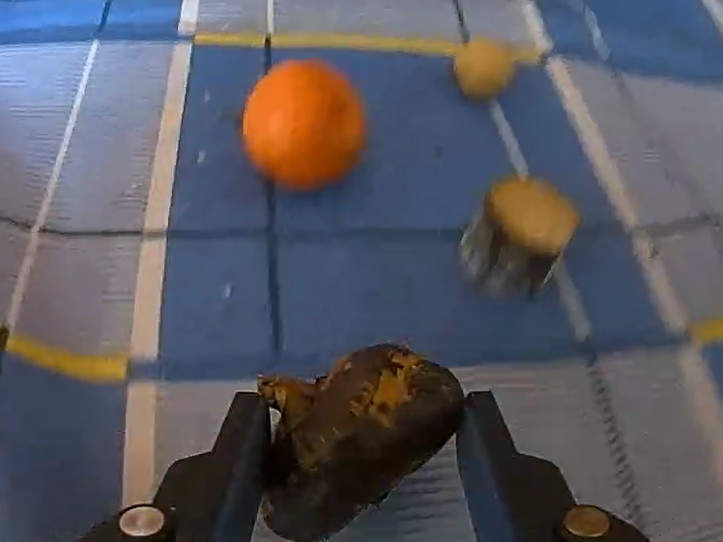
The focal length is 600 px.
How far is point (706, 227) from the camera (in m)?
0.217
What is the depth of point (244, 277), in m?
0.177
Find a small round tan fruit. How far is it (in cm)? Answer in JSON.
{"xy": [482, 68], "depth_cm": 23.8}
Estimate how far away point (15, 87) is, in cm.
21.2
